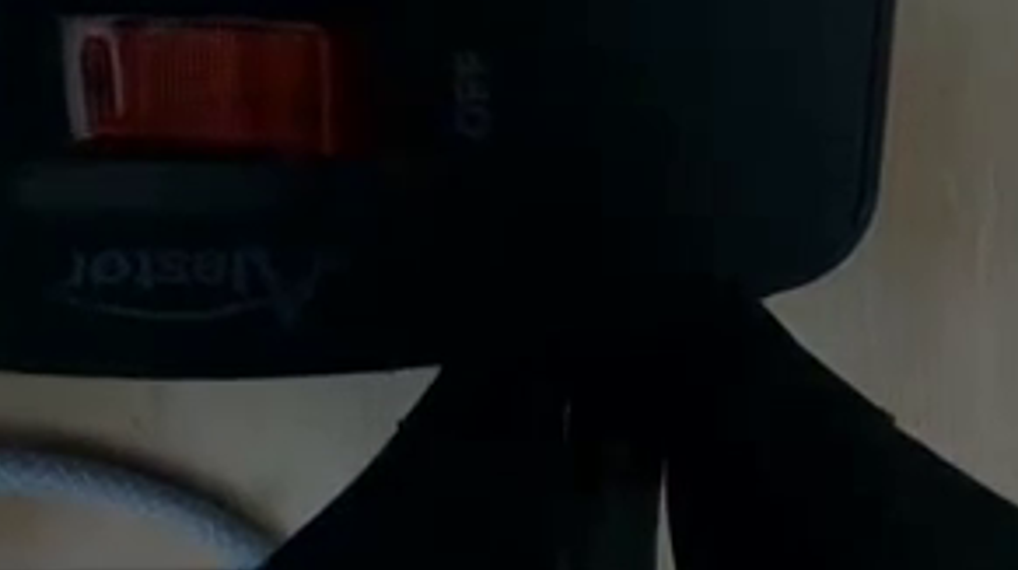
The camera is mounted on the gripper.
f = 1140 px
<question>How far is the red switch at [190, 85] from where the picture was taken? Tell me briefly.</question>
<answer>The estimated depth of the red switch at [190, 85] from the camera is 0.081 m.</answer>
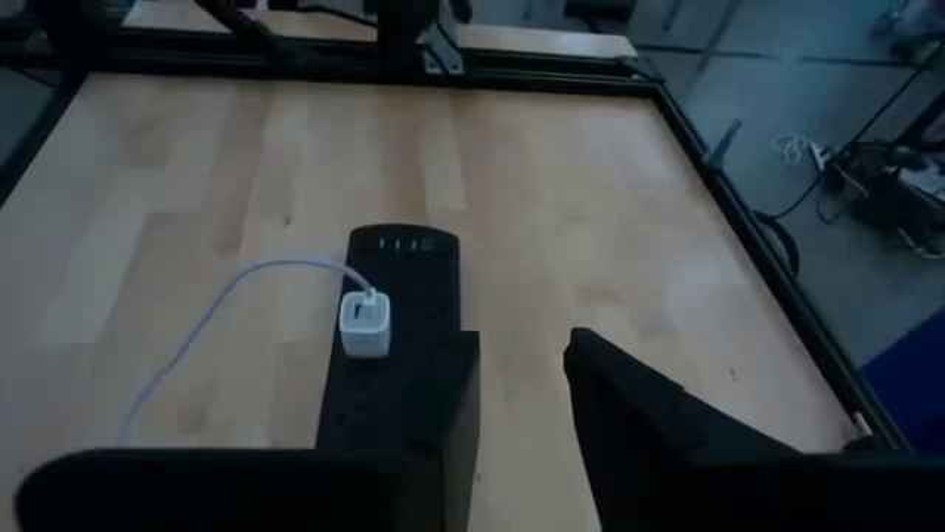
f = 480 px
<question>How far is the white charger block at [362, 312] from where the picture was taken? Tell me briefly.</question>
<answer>The estimated depth of the white charger block at [362, 312] from the camera is 0.330 m.</answer>
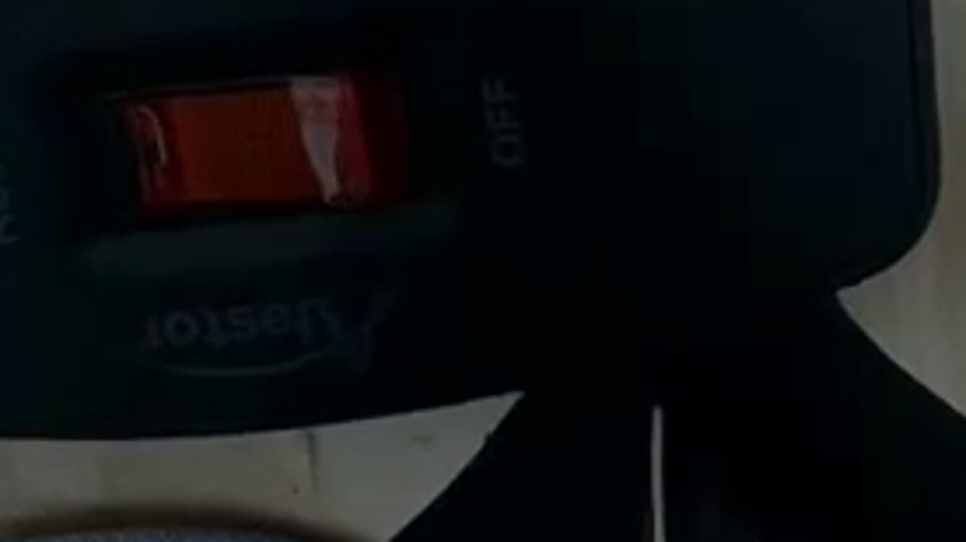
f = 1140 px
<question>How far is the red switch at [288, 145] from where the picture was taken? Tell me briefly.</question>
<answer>The estimated depth of the red switch at [288, 145] from the camera is 0.080 m.</answer>
